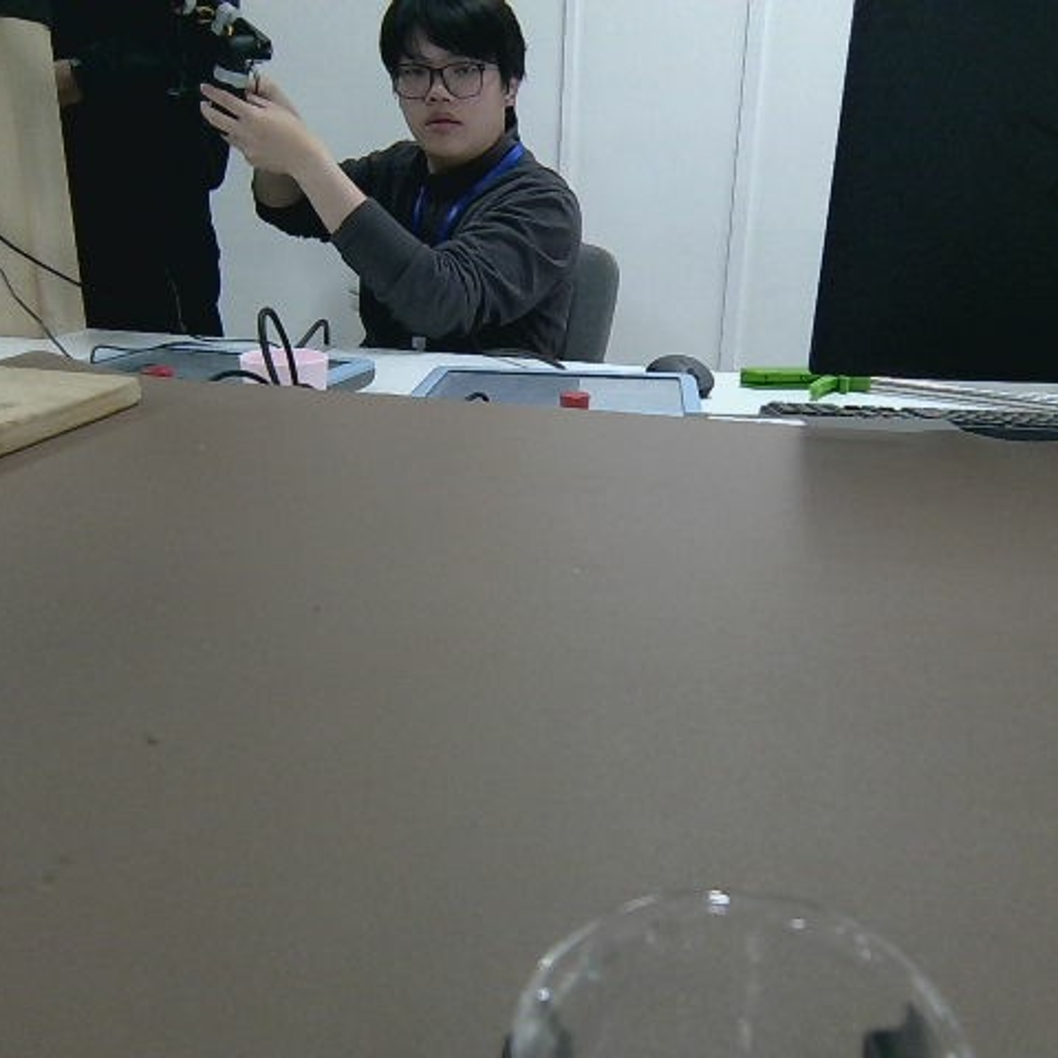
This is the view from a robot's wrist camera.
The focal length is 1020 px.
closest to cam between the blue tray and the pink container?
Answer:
the pink container
